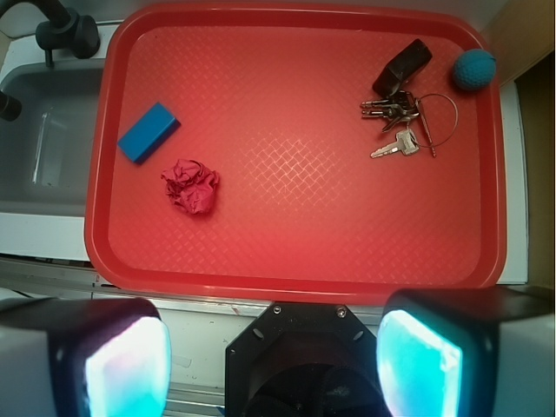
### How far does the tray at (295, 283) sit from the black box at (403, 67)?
about 227 mm

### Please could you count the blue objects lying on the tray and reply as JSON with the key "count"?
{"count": 2}

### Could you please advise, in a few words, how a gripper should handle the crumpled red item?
Gently, with a light squeeze.

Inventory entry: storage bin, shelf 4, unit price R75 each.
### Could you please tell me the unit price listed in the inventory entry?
The listed unit price is R75 each.

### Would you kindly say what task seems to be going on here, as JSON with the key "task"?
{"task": "picking up or sorting small objects with a gripper"}

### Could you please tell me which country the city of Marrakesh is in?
Marrakesh is in Morocco.

